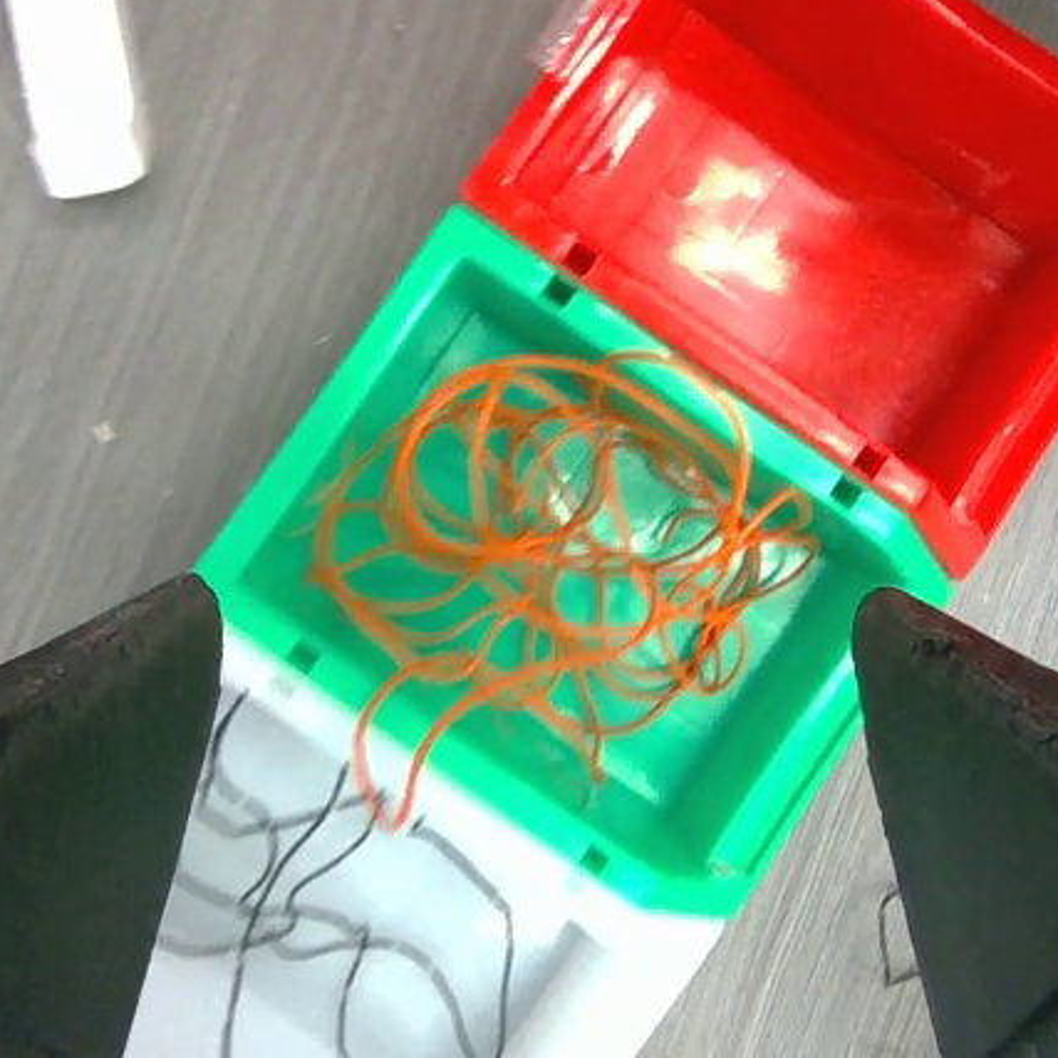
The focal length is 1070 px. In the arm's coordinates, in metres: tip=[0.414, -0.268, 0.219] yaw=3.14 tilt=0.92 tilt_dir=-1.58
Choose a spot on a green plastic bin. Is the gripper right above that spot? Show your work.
Green plastic bin: at (744, 761)
Going straight down, the gripper lands at: (537, 557)
Error right in the image ~ 0.062 m
Error up in the image ~ -0.061 m
Image right, in the arm's axes = (cos(yaw), sin(yaw)) = (cos(3.14), sin(3.14)) = (-1.000, 0.002)
Image up, in the arm's axes = (-sin(yaw), cos(yaw)) = (-0.002, -1.000)
Move = error right * image right + error up * image up = 0.062 * (-1.000, 0.002) + (-0.061) * (-0.002, -1.000) = (-0.062, 0.061) m
Goal = tip + move = (0.414, -0.268) + (-0.062, 0.061) = (0.352, -0.207) m
Distance to move = sqrt((-0.062)**2 + 0.061**2) = 0.087 m
Lined up (within 0.02 m)? 0.087 >= 0.02, so no
